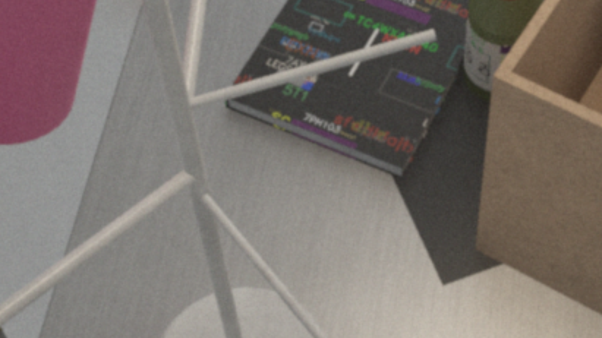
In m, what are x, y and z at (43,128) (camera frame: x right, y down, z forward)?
(-0.134, -0.021, 0.708)

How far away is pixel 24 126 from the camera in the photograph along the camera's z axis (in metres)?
0.697

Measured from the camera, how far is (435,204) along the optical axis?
3.321ft

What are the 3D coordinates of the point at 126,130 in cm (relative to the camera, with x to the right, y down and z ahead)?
(-13.6, -3.0, 106.3)

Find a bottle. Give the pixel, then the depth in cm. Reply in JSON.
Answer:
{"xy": [497, 21], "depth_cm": 97.8}

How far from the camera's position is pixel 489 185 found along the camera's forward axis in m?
0.906

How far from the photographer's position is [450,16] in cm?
108.3

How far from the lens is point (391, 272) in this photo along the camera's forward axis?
0.985 meters

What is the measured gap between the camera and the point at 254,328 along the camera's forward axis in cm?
95.4

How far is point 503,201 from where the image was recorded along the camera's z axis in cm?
91.3

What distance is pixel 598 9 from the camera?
3.113 ft
